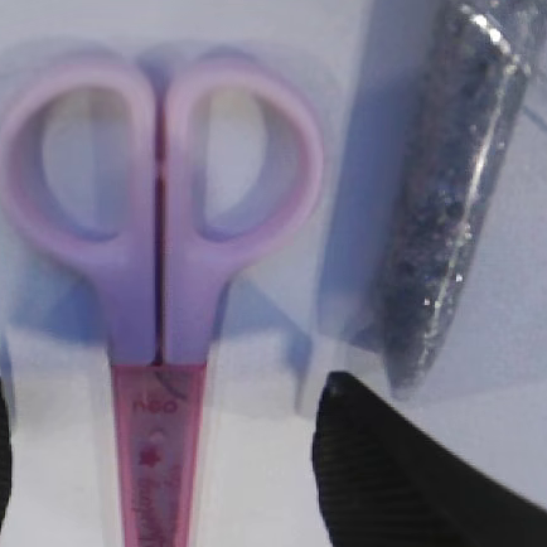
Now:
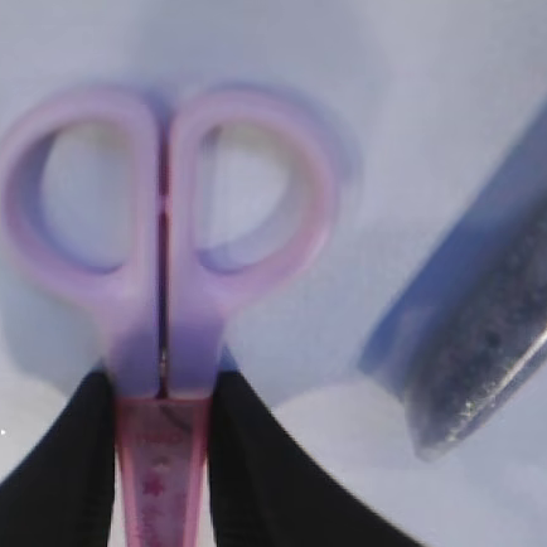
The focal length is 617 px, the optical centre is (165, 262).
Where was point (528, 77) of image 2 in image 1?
[333, 31]
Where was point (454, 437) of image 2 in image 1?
[422, 370]
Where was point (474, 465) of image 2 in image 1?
[482, 391]
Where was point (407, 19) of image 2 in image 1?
[202, 26]
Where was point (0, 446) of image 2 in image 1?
[42, 506]
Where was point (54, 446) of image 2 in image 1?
on the gripper
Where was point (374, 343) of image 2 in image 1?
[322, 307]
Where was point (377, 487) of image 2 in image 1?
hidden
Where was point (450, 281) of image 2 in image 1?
[361, 229]
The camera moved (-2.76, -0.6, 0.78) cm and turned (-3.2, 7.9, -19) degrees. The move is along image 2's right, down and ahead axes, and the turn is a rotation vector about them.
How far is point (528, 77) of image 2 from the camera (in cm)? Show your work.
Match in image 1: (333, 31)
Lens distortion: small
With the camera's turn undone = (333, 31) rotated by (3.2, -7.9, 19) degrees = (318, 54)
Disparity in x = 318 - 528 = -210 px
Pixels from centre = 318 - 165 = 153 px
Depth = (focal length * move right - pixels from centre * move ahead) / disparity = (617 * (-2.76) - 153 * 0.78) / (-210) = (-1702.92 - 119.34) / (-210) = -1822.26 / (-210) = 8.7 cm
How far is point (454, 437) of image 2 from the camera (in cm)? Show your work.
Match in image 1: (422, 370)
Lens distortion: small
With the camera's turn undone = (422, 370) rotated by (3.2, -7.9, 19) degrees = (286, 392)
Disparity in x = 286 - 454 = -168 px
Pixels from centre = 286 - 165 = 121 px
Depth = (focal length * move right - pixels from centre * move ahead) / disparity = (617 * (-2.76) - 121 * 0.78) / (-168) = (-1702.92 - 94.38) / (-168) = -1797.3 / (-168) = 10.7 cm
